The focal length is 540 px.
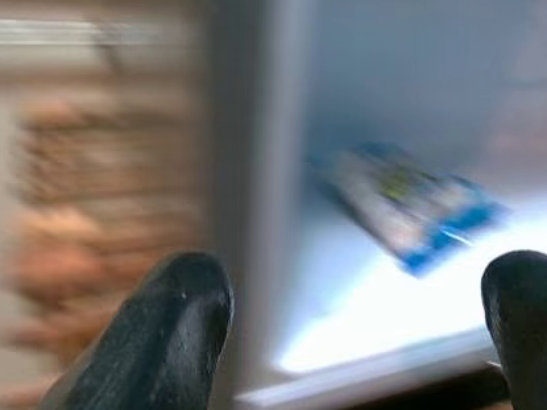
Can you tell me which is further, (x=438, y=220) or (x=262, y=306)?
(x=438, y=220)

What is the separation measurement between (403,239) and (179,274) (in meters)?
0.263

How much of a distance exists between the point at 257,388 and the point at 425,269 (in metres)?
0.129

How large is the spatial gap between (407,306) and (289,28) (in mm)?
191

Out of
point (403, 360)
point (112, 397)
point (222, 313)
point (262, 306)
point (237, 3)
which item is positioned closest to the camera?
point (112, 397)

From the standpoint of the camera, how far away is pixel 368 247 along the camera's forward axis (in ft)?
1.075

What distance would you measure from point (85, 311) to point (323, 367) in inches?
5.98

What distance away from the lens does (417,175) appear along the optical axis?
352mm

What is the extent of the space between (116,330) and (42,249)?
0.320 m

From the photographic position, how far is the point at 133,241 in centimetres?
37.7

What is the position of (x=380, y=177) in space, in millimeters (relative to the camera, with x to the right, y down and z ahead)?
(72, -18, 355)

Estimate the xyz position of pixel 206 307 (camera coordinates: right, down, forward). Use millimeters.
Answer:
(-10, 16, 83)

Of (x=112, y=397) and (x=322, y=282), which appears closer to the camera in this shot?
(x=112, y=397)

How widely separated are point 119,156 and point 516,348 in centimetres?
43.9

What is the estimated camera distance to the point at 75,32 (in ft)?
1.822

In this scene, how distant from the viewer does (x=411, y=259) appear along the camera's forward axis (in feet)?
1.052

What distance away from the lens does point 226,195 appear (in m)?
0.178

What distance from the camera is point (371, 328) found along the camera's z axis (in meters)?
0.279

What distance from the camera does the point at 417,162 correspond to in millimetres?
406

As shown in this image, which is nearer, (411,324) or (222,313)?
(222,313)

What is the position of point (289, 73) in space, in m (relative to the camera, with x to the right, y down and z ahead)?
(0.005, -0.039, 0.159)

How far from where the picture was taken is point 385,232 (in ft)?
1.101

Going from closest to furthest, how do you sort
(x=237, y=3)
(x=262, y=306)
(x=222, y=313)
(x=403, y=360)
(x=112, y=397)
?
1. (x=112, y=397)
2. (x=222, y=313)
3. (x=237, y=3)
4. (x=262, y=306)
5. (x=403, y=360)
